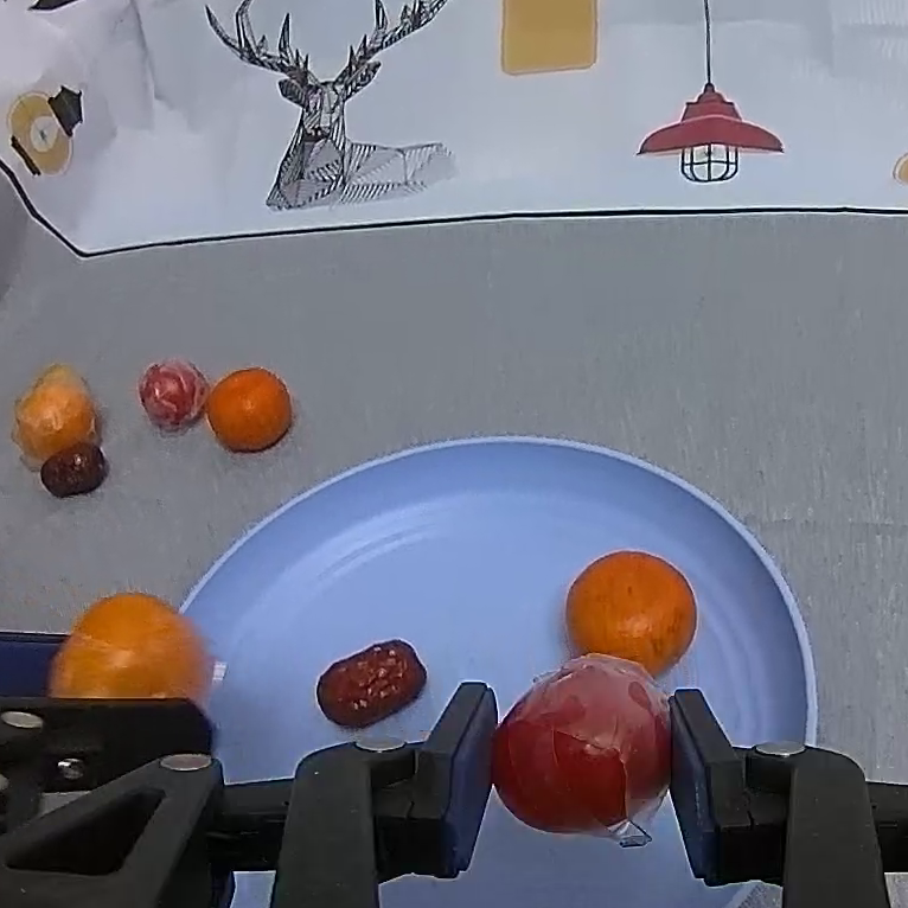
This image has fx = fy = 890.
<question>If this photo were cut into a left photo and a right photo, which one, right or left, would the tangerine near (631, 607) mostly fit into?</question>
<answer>Right</answer>
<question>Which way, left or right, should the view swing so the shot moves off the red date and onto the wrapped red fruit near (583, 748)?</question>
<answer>Right</answer>
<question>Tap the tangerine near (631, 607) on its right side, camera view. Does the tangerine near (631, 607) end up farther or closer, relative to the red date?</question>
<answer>Closer</answer>
